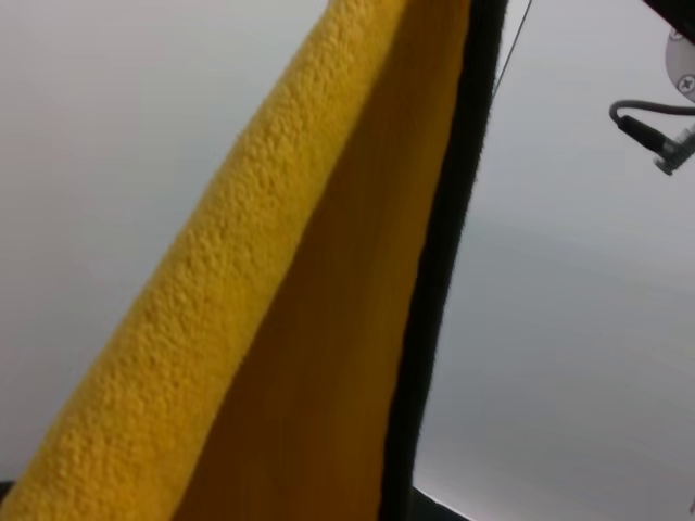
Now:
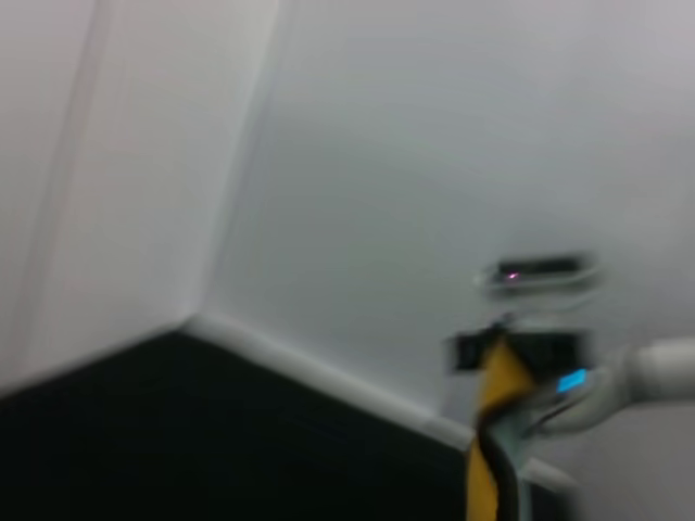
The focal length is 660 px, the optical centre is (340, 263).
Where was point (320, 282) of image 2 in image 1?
[523, 395]
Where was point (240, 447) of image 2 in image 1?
out of view
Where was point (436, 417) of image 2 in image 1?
out of view
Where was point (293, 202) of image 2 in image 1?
[492, 300]
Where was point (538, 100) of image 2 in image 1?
out of view
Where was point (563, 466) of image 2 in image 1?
out of view
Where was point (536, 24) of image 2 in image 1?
out of view
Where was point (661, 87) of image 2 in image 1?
out of view
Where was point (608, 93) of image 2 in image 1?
out of view
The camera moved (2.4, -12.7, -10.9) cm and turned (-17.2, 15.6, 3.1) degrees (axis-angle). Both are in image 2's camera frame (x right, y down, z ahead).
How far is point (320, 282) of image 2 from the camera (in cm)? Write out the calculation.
Match in image 1: (523, 395)
Lens distortion: small
Corrected for the turn = (523, 395) rotated by (17.2, -15.6, -3.1) degrees = (338, 188)
Parallax in y = 188 - 282 = -94 px
Pixels from centre = 188 - 263 = -75 px
Depth = (focal length * move down - pixels from centre * move ahead) / parallax = (660 * (-12.7) - (-75) * (-10.9)) / (-94) = (-8382 - 817.5) / (-94) = -9199.5 / (-94) = 97.9 cm
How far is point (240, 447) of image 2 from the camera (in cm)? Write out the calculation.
Match in image 1: out of view, so can't triangulate
Depth ≈ 72.7 cm
